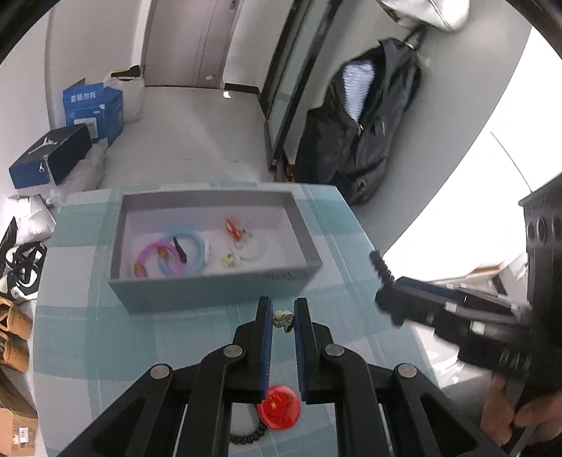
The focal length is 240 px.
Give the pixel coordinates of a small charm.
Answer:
(284, 319)

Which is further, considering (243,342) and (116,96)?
(116,96)

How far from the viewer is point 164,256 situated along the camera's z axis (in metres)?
0.219

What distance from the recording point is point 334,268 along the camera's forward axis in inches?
11.17

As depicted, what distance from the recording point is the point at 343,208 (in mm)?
373

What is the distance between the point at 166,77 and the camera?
5.727ft

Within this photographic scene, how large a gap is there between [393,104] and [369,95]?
0.182 feet

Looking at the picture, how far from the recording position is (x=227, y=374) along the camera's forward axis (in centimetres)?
6.6

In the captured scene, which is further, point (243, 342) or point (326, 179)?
point (326, 179)

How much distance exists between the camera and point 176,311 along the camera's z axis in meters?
0.194

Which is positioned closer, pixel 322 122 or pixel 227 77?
pixel 322 122

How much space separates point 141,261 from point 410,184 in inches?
19.67

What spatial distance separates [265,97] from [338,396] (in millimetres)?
2134

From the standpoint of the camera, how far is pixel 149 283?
5.82 inches

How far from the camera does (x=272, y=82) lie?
1.745 metres

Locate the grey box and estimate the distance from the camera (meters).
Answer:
[213,290], 0.182 meters

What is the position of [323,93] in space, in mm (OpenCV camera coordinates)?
(160, -522, 794)

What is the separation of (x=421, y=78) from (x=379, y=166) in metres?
0.247

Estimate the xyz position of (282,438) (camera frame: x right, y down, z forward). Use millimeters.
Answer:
(1, 177, 141)
